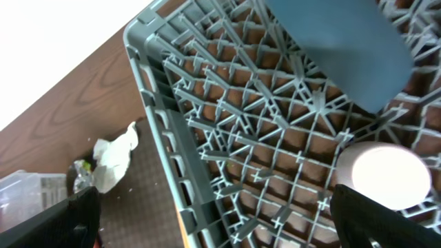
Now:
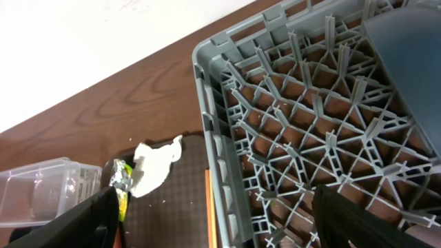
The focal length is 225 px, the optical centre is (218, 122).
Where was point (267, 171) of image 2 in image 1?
[217, 135]
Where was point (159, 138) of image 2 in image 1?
[116, 131]
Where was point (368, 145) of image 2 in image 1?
[300, 86]
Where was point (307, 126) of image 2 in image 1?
[245, 83]
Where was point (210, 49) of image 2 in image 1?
[140, 29]
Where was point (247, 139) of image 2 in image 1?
[194, 109]
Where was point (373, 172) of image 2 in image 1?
[308, 111]
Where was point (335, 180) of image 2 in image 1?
[277, 127]
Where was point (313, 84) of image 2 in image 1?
[244, 43]
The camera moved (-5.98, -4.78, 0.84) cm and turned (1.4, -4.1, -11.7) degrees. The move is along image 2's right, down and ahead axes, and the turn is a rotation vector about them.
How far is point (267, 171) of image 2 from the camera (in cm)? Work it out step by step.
In image 1: (217, 135)
Lens distortion: small
Corrected for the turn = (217, 135) rotated by (-1.4, 4.1, 11.7) degrees = (230, 142)
Shift in x = 230 - 267 = -37 px
Pixels from centre = 230 - 218 = 12 px
Depth = (focal length * move right - pixels from centre * move ahead) / shift = (225 * (-5.98) - 12 * 0.84) / (-37) = (-1345.5 - 10.08) / (-37) = -1355.58 / (-37) = 36.6 cm
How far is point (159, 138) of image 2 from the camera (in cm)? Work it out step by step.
In image 1: (116, 131)
Lens distortion: small
Corrected for the turn = (116, 131) rotated by (-1.4, 4.1, 11.7) degrees = (134, 117)
Shift in x = 134 - 159 = -25 px
Pixels from centre = 134 - 218 = -84 px
Depth = (focal length * move right - pixels from centre * move ahead) / shift = (225 * (-5.98) - (-84) * 0.84) / (-25) = (-1345.5 - (-70.56)) / (-25) = -1274.94 / (-25) = 51.0 cm
